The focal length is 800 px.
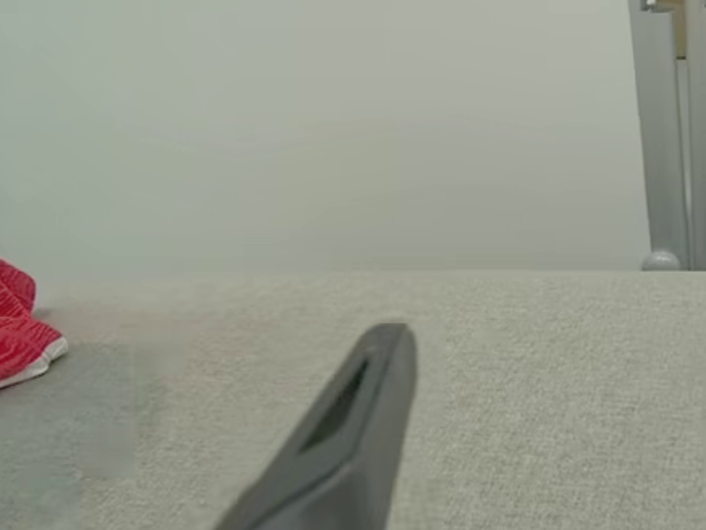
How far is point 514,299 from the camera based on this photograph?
0.444 metres

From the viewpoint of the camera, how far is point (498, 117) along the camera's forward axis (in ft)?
2.440

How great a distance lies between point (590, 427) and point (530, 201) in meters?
0.475

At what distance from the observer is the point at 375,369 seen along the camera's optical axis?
0.331 ft

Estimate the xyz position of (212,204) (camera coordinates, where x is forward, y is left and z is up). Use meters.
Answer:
(0.969, 0.152, 0.068)

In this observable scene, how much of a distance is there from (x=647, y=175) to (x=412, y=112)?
23.5cm

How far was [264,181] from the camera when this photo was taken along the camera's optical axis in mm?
916

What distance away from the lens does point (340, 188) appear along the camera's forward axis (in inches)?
34.26

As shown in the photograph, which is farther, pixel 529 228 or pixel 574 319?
pixel 529 228

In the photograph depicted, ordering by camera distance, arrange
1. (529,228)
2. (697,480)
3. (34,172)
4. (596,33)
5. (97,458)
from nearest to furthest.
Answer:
(697,480)
(97,458)
(596,33)
(529,228)
(34,172)

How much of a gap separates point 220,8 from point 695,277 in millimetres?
580

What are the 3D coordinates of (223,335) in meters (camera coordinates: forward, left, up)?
(0.488, 0.071, -0.041)

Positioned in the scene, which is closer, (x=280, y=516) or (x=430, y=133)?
(x=280, y=516)

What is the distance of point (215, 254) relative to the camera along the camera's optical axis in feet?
3.286

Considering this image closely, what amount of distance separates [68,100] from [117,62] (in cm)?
9.8

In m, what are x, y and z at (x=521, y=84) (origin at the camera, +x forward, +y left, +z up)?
(0.717, -0.152, 0.165)

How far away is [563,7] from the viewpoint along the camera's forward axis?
667 millimetres

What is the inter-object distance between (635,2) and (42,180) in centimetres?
75.7

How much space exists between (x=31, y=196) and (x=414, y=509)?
92.2cm

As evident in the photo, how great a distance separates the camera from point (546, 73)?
700 millimetres

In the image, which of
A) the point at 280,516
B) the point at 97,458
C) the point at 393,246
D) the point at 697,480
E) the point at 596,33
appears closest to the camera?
the point at 280,516

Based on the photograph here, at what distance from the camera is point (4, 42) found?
3.293ft

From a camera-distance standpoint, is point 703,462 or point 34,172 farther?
point 34,172
